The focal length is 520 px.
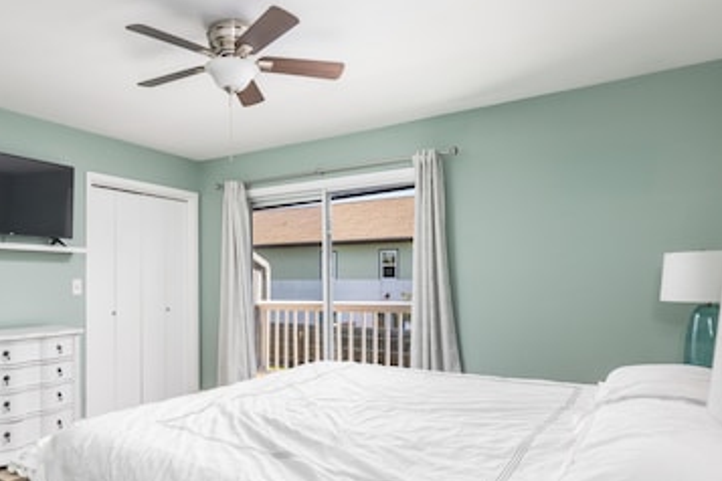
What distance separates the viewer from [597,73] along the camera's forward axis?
367cm

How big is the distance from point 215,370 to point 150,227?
1.59 metres

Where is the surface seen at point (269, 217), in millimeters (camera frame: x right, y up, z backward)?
(-1076, 251, -5868)

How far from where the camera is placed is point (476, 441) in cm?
177

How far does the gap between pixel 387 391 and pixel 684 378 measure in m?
1.10

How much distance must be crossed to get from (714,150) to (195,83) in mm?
3098

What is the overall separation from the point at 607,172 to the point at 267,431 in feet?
9.75

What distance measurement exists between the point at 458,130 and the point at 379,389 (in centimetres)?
233

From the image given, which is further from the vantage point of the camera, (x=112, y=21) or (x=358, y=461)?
(x=112, y=21)

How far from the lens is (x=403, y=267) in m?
5.47

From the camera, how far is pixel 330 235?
15.5 ft

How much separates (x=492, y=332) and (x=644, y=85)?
1797 millimetres

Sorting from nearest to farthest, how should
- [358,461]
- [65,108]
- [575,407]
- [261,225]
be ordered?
[358,461] → [575,407] → [65,108] → [261,225]

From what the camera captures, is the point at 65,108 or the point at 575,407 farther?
the point at 65,108

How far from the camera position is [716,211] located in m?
3.56

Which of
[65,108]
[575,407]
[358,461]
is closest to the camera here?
[358,461]

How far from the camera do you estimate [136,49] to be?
8.97ft

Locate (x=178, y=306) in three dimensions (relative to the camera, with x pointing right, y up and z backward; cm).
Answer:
(-184, -66, -495)

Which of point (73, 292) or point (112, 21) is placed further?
point (73, 292)

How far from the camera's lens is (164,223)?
4859 mm

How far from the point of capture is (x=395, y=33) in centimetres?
288

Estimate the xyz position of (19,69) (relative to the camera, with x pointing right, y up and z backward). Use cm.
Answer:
(-204, 103, -285)

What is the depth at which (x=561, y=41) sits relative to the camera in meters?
3.18
